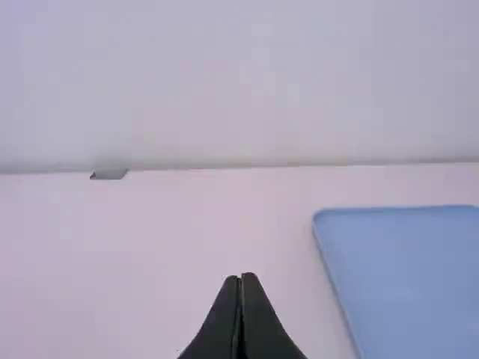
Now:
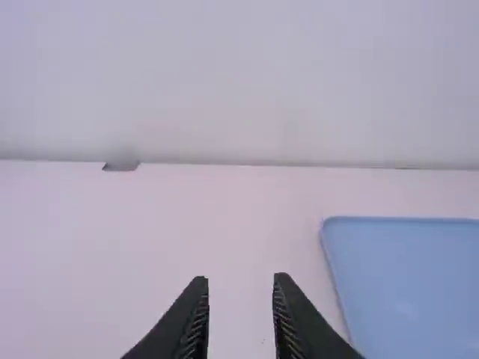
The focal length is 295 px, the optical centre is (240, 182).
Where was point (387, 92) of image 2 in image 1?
[369, 87]
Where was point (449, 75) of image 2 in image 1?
[428, 67]
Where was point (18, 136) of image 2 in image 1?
[5, 150]
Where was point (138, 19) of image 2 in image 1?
[122, 27]
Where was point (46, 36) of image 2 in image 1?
[32, 48]
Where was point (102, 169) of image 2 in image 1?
[90, 178]
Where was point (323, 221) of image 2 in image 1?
[314, 214]
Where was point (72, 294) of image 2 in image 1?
[56, 298]
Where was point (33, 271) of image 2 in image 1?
[15, 277]
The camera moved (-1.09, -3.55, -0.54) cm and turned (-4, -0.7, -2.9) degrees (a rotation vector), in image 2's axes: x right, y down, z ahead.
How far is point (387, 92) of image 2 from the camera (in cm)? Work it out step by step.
In image 1: (369, 87)
Lens distortion: small
Corrected for the turn = (369, 87) rotated by (4, 0.7, 2.9) degrees = (382, 70)
Shift in y = 70 - 92 = -22 px
Pixels from centre = 70 - 182 = -112 px
Depth = (focal length · move down - pixels from centre · move ahead) / shift = (295 · (-3.55) - (-112) · (-0.54)) / (-22) = (-1047.25 - 60.48) / (-22) = -1107.73 / (-22) = 50.4 cm
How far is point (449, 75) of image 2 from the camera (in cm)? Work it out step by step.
In image 1: (428, 67)
Lens distortion: small
Corrected for the turn = (428, 67) rotated by (4, 0.7, 2.9) degrees = (445, 52)
Shift in y = 52 - 75 = -23 px
Pixels from centre = 52 - 182 = -130 px
Depth = (focal length · move down - pixels from centre · move ahead) / shift = (295 · (-3.55) - (-130) · (-0.54)) / (-23) = (-1047.25 - 70.2) / (-23) = -1117.45 / (-23) = 48.6 cm
